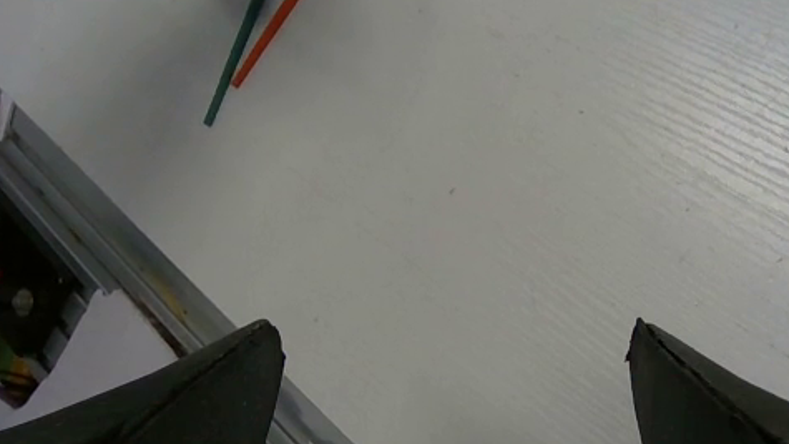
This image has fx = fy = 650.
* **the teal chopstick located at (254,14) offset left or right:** 13.1 centimetres to the left
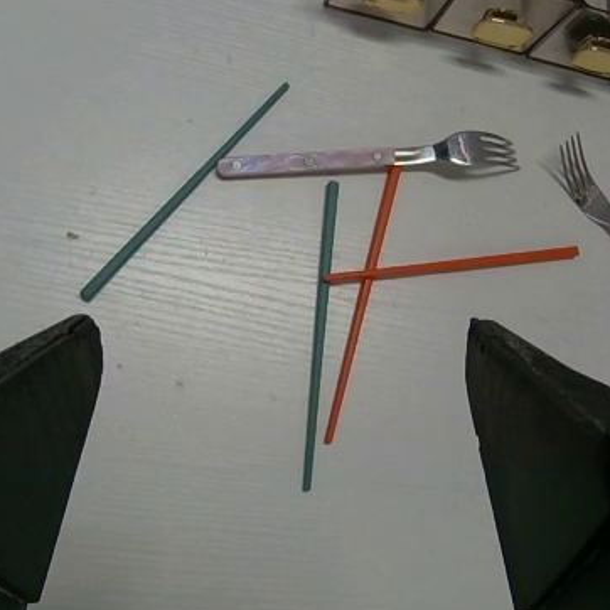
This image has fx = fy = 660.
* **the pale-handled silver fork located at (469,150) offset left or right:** 11.4 centimetres to the right
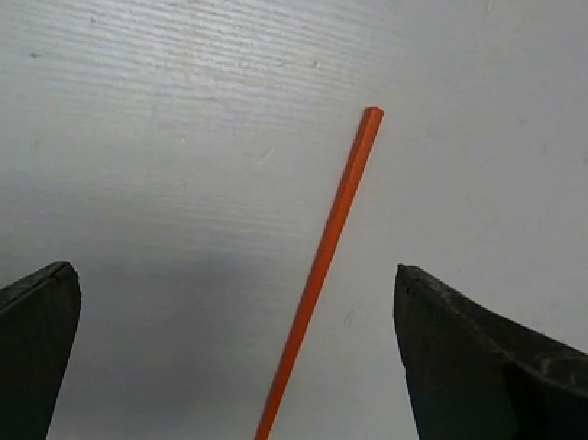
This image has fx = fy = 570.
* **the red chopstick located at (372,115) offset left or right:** 5.5 centimetres to the right
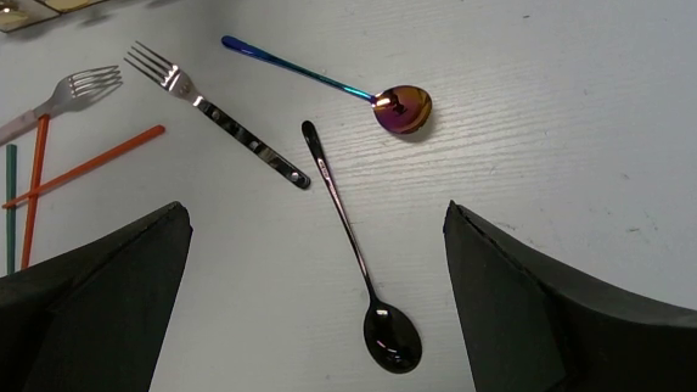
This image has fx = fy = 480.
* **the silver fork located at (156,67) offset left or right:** 16.7 centimetres to the left
